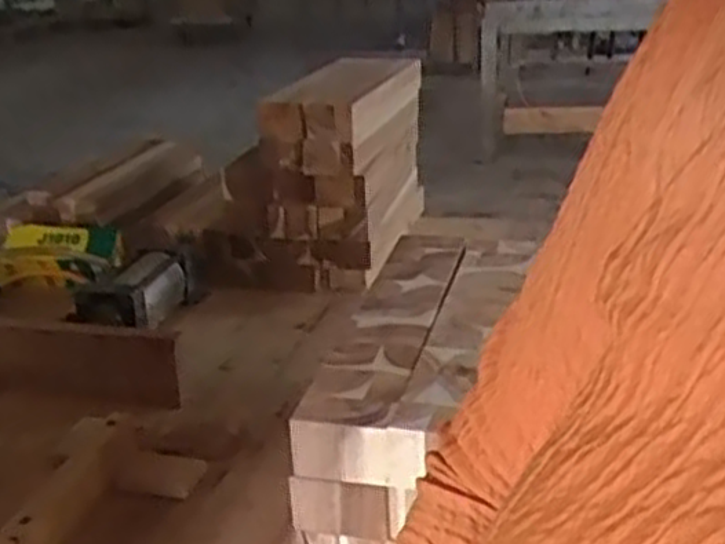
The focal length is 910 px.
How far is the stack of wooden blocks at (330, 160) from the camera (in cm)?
130.9
